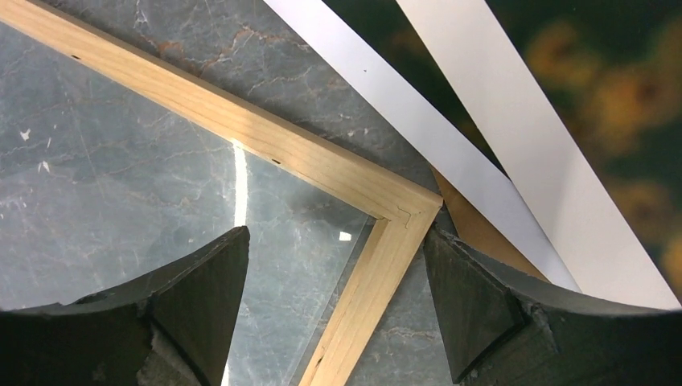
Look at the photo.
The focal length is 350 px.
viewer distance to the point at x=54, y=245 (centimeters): 24.4
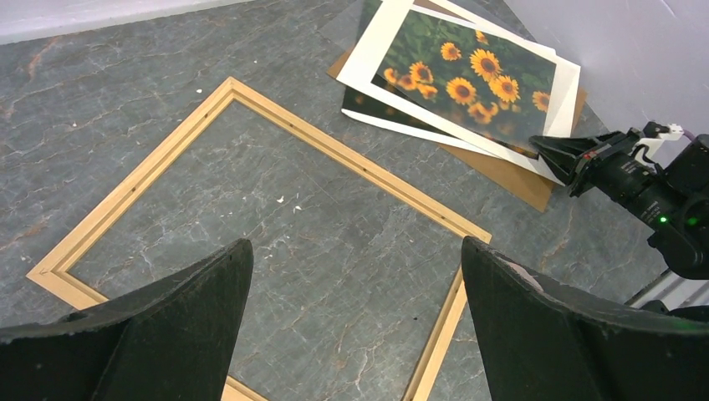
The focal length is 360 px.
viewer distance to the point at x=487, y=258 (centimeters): 11.9
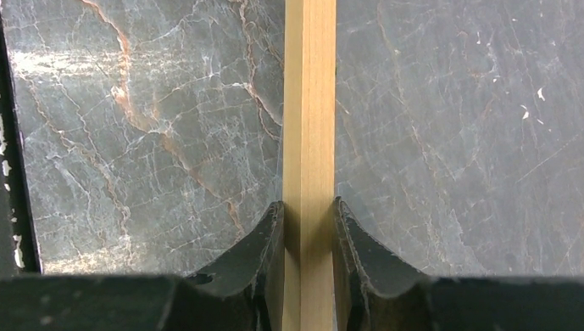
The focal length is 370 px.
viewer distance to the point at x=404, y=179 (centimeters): 24.3
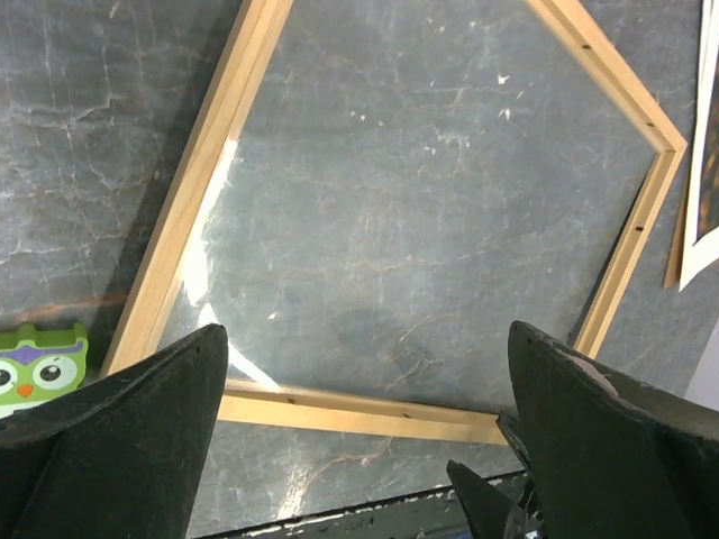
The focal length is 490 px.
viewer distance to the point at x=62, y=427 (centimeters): 7.4
